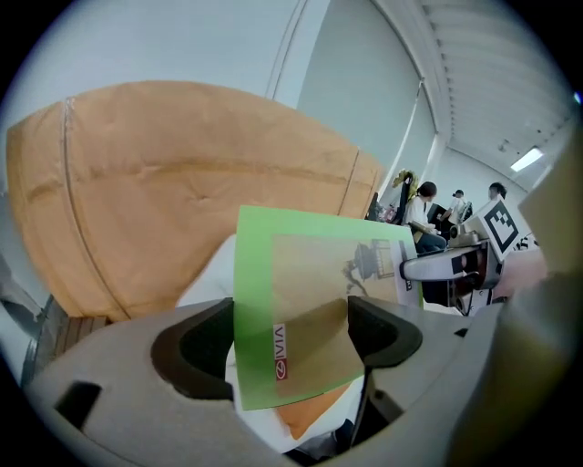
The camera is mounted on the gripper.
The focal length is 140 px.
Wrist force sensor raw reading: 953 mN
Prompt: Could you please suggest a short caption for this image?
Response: Gripper holding a green printed item

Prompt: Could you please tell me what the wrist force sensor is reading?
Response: The wrist force sensor is reading 953 mN.

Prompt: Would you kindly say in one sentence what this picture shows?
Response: A wide-angle view shows a gripper holding a flat green and tan printed item in a bright indoor room, with a large brown-covered surface behind it and people in the background.

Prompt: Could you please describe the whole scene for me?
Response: A gripper with dark fingertips is holding a flat, rectangular green and tan item with a printed picture and a small logo on it. Behind it is a large surface covered in brown, paper-like material against a pale wall. On the right, a few people can be seen in the background of a bright room with a white ceiling, near some equipment and a black-and-white square marker.

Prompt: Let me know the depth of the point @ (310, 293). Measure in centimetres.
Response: The camera is 10.9 centimetres from the point @ (310, 293).

